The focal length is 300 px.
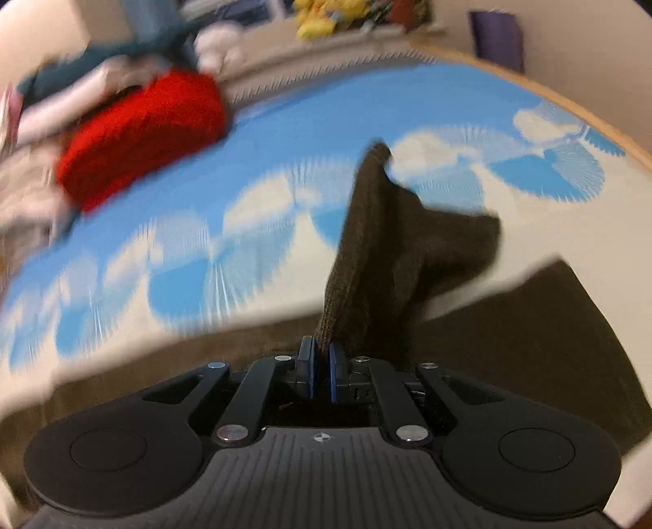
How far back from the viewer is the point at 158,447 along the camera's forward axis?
4.8cm

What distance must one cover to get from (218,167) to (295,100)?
38.5 centimetres

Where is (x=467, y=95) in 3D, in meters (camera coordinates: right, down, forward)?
(0.375, -0.464, 0.630)

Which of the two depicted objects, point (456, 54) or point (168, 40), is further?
point (456, 54)

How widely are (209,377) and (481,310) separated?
0.912 ft

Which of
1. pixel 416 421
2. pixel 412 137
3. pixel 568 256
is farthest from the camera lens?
pixel 412 137

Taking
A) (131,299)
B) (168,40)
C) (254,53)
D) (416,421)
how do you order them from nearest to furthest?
(416,421), (131,299), (168,40), (254,53)

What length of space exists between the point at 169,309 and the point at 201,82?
763 millimetres

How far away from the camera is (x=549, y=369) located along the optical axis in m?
0.218

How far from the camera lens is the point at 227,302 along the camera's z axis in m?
0.383

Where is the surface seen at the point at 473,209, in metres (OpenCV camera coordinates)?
(0.207, -0.088, 0.376)

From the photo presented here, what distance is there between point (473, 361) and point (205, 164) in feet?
2.418

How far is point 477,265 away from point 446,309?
5.7cm

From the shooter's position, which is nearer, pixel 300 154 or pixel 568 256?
pixel 568 256

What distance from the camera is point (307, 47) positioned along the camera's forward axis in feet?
3.258

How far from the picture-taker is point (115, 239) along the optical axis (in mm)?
608

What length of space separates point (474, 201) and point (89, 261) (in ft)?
2.674

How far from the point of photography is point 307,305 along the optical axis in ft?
1.141

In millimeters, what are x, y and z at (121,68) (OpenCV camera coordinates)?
(-628, -638, 627)

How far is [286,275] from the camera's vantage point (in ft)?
1.271

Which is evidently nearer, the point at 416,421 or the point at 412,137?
the point at 416,421

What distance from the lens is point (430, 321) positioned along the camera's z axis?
277 millimetres

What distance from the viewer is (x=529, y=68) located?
81.0 cm
